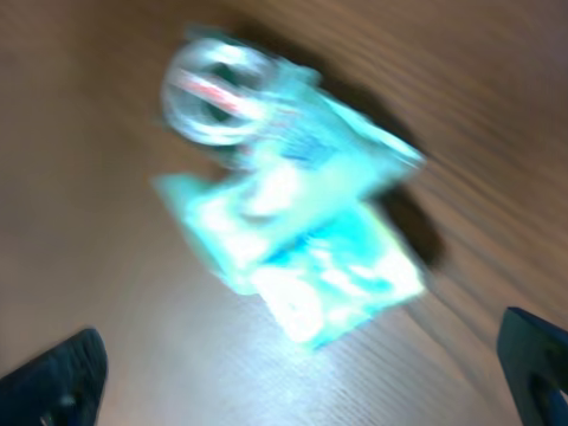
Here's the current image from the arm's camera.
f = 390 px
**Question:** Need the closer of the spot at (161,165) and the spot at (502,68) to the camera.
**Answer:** spot at (502,68)

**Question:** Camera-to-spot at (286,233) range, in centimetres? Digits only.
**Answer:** 19.7

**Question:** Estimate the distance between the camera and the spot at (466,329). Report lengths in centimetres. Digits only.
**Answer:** 19.3

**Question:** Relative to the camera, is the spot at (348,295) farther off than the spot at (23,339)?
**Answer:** no

